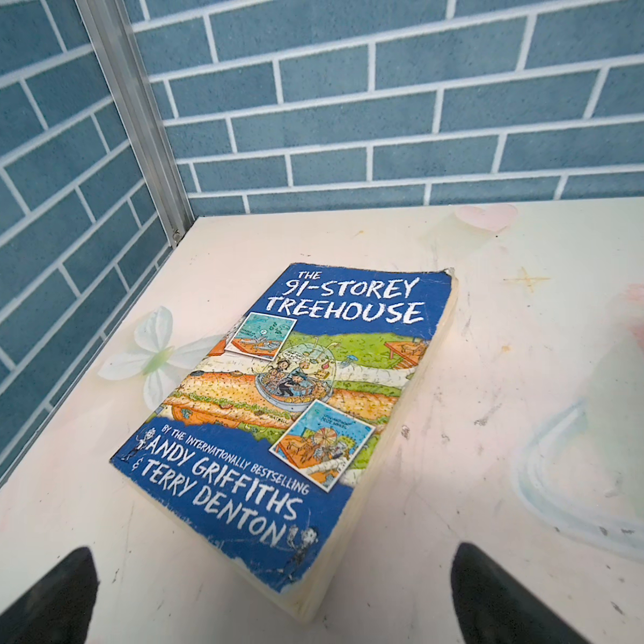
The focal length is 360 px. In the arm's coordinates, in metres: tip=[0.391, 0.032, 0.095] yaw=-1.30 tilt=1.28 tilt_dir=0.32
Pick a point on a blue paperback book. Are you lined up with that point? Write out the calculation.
Blue paperback book: at (261, 450)
Spot straight below the gripper: (298, 603)
Error right in the image ~ -0.017 m
Error up in the image ~ 0.064 m
Image right, in the arm's axes = (cos(yaw), sin(yaw)) = (cos(-1.30), sin(-1.30)) = (0.267, -0.964)
Image up, in the arm's axes = (-sin(yaw), cos(yaw)) = (0.964, 0.267)
Move = error right * image right + error up * image up = -0.017 * (0.267, -0.964) + 0.064 * (0.964, 0.267) = (0.057, 0.033) m
New position = tip + move = (0.391, 0.032) + (0.057, 0.033) = (0.448, 0.065) m
Length of the move = sqrt(0.057**2 + 0.033**2) = 0.066 m
Lined up (within 0.02 m)? 0.066 >= 0.02, so no
